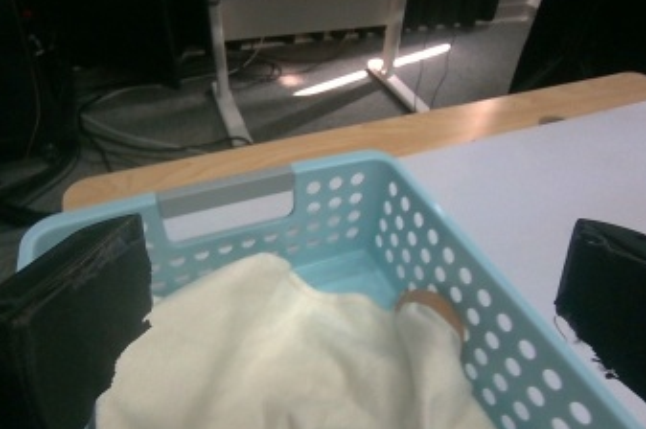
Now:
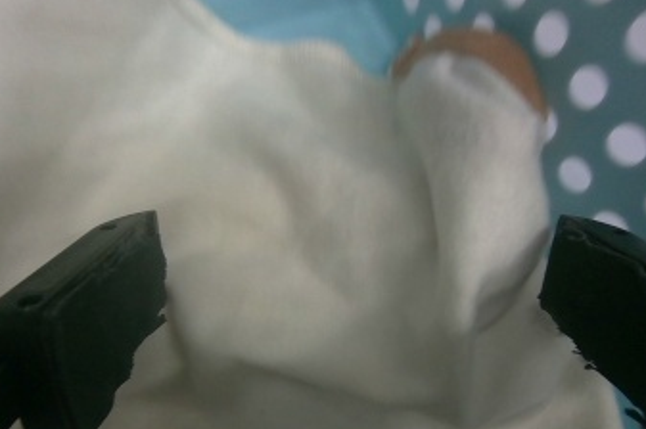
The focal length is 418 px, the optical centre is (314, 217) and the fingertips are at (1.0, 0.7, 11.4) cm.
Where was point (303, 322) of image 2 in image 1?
[355, 428]
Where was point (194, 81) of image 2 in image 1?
[293, 313]
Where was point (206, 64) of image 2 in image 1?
[299, 304]
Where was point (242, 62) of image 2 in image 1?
[317, 303]
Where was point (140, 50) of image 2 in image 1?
[271, 299]
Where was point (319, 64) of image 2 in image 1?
[355, 304]
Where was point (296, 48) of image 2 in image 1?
[344, 296]
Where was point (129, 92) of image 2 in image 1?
[265, 318]
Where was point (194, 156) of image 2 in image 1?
[296, 349]
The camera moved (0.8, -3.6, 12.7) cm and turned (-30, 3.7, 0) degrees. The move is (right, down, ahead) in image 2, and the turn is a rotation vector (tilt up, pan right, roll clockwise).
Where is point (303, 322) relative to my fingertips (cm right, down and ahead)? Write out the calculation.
Same point in image 1: (355, 428)
Lens distortion: small
With the camera's turn undone = (355, 428) rotated by (30, -3.7, 0) degrees = (324, 193)
Disparity in y = 193 - 322 = -129 px
Pixels from centre = 193 - 217 = -24 px
Depth = (focal length * move down - pixels from centre * move ahead) / disparity = (418 * (-3.6) - (-24) * 12.7) / (-129) = (-1504.8 - (-304.8)) / (-129) = -1200 / (-129) = 9.3 cm
Right of the camera = (x - centre x) * depth / focal length = (303 - 314) * 9.3 / 418 = -0.2 cm
Down from the camera = (y - centre y) * depth / focal length = (322 - 217) * 9.3 / 418 = 2.3 cm
Offset = (right, down, depth) - fingertips = (-0.2, 2.3, 9.3) - (1.0, 0.7, 11.4) = (-1.2, 1.6, -2.1) cm
Would closing now pinch that exact spot? yes
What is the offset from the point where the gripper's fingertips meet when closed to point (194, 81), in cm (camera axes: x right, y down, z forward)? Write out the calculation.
Same point in image 1: (293, 313)
Lens distortion: small
With the camera's turn undone = (293, 313) rotated by (30, -3.7, 0) degrees = (264, 89)
Disparity in x = 264 - 194 = 70 px
Pixels from centre = 264 - 314 = -50 px
Depth = (focal length * move right - pixels from centre * move ahead) / disparity = (418 * 0.8 - (-50) * 12.7) / 70 = (334.4 - (-635)) / 70 = 969.4 / 70 = 13.8 cm
Right of the camera = (x - centre x) * depth / focal length = (194 - 314) * 13.8 / 418 = -4.0 cm
Down from the camera = (y - centre y) * depth / focal length = (81 - 217) * 13.8 / 418 = -4.5 cm
Offset = (right, down, depth) - fingertips = (-4.0, -4.5, 13.8) - (1.0, 0.7, 11.4) = (-5.0, -5.2, 2.4) cm
Would closing now pinch that exact spot? no
